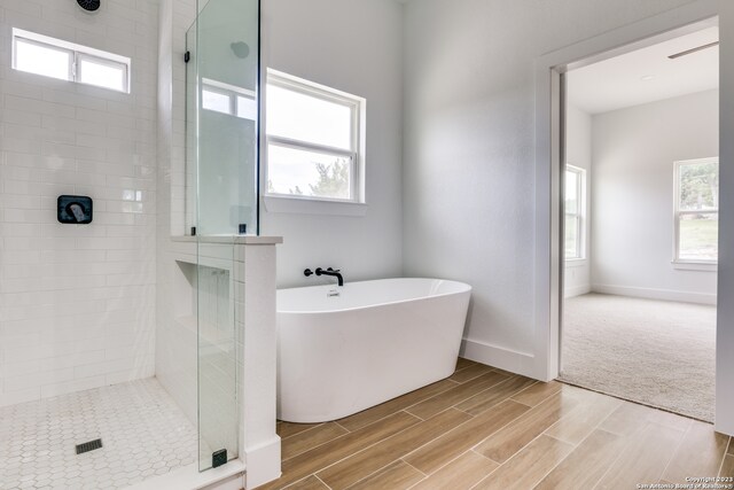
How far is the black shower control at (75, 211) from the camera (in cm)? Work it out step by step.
Endpoints: (56, 209), (93, 209)
Physical span ≈ 22.8 cm
Span in pixels = 93 - 56 = 37 px
Focal length ≈ 370 px
Depth = focal length × physical span / span in pixels = 370 × 22.8 / 37 = 228.0 cm
